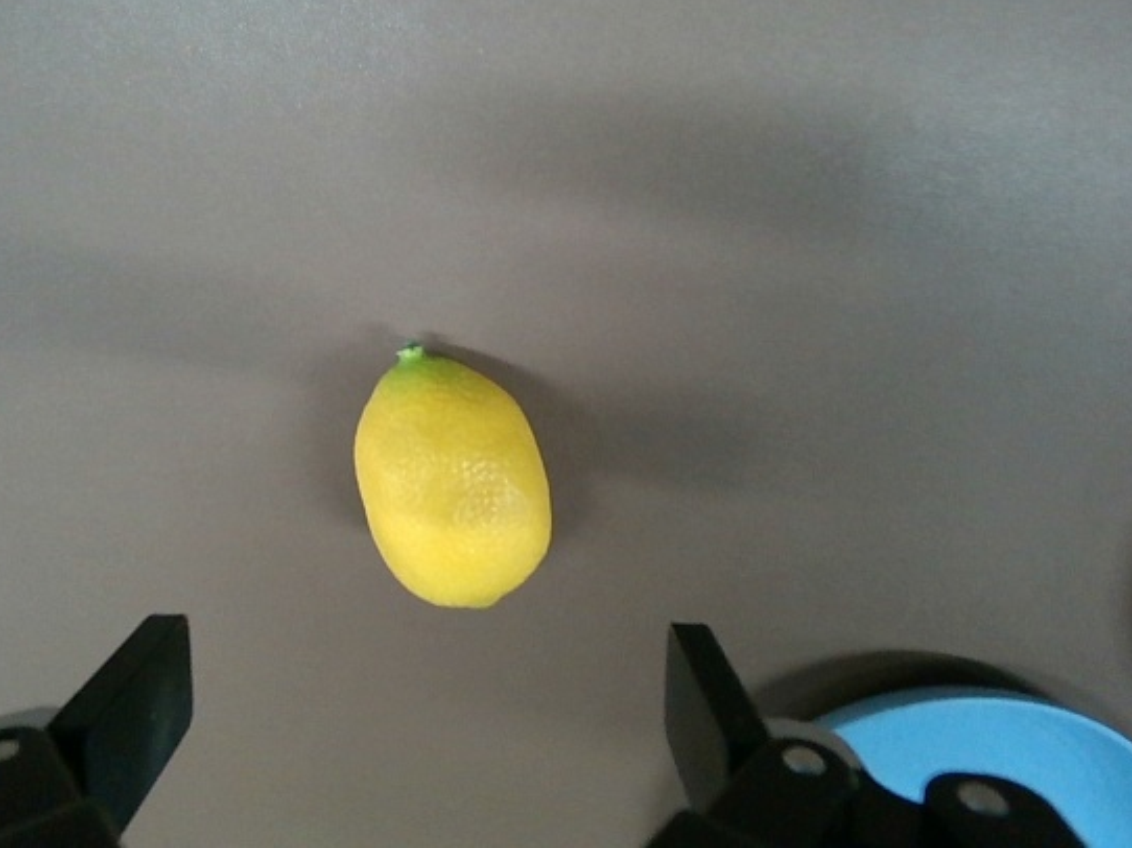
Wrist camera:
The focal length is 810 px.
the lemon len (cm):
9.1
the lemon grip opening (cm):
6.1
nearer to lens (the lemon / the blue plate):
lemon
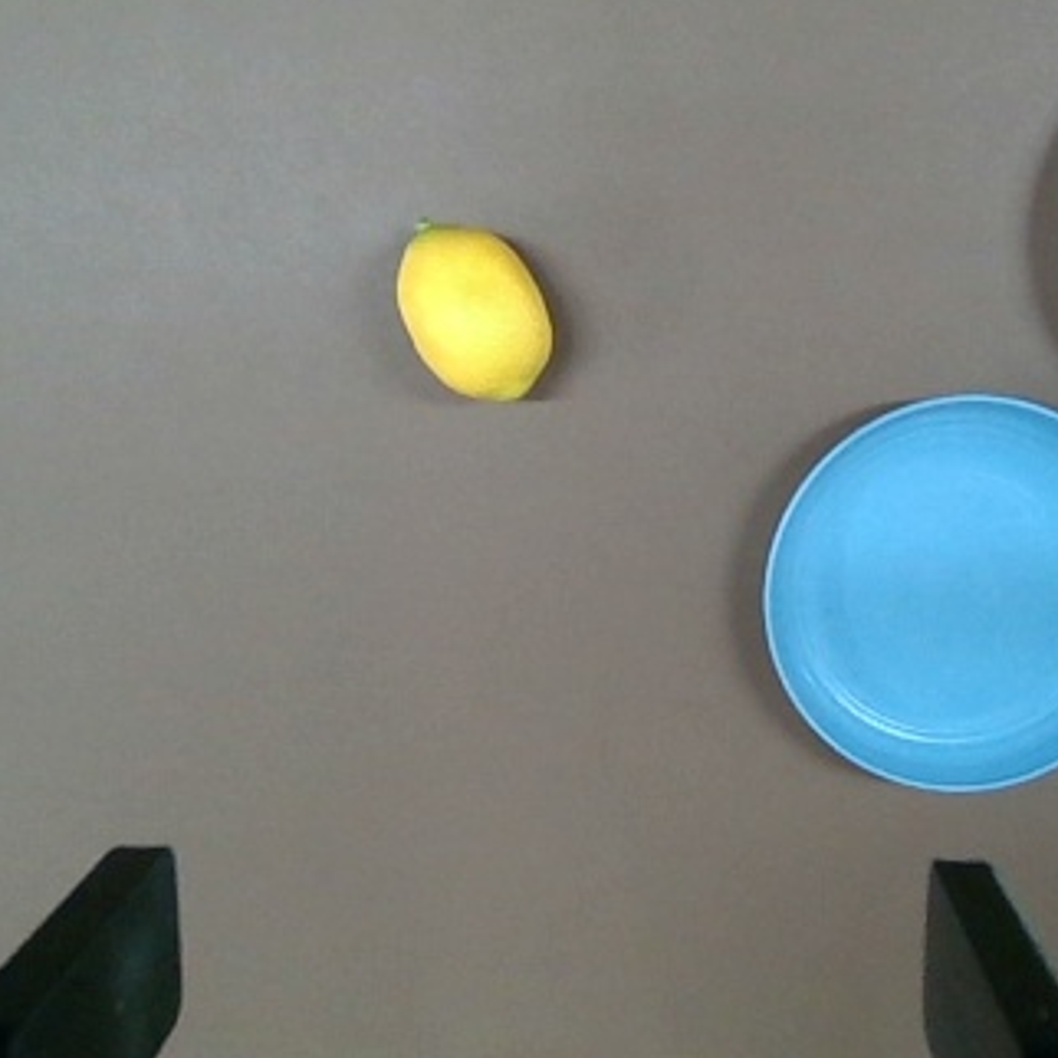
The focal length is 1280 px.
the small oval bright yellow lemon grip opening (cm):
7.1
